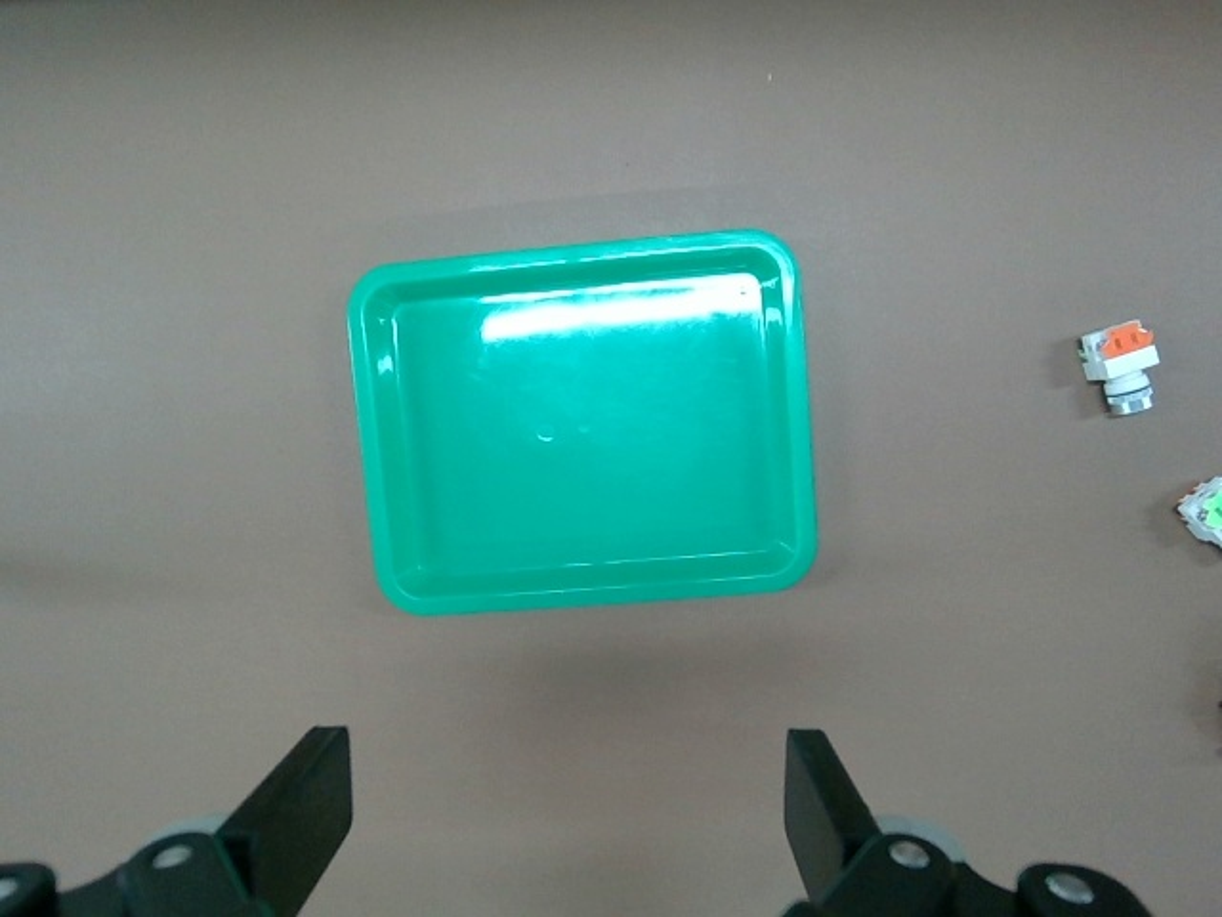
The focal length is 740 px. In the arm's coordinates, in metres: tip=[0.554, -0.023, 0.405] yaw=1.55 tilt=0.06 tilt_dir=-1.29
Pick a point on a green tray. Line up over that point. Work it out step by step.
Green tray: pixel (583, 415)
Where the gripper would land: (636, 490)
Offset right in the image ≈ -0.040 m
Offset up in the image ≈ 0.058 m
Image right, in the arm's axes = (cos(yaw), sin(yaw)) = (cos(1.55), sin(1.55)) = (0.021, 1.000)
Image up, in the arm's axes = (-sin(yaw), cos(yaw)) = (-1.000, 0.021)
Move = offset right × image right + offset up × image up = -0.040 × (0.021, 1.000) + 0.058 × (-1.000, 0.021) = (-0.059, -0.039) m
Target = tip + move = (0.554, -0.023) + (-0.059, -0.039) = (0.495, -0.062) m
Distance to move = √((-0.059)² + (-0.039)²) = 0.071 m
Already lined up (within 0.02 m)? 0.071 ≥ 0.02, so no
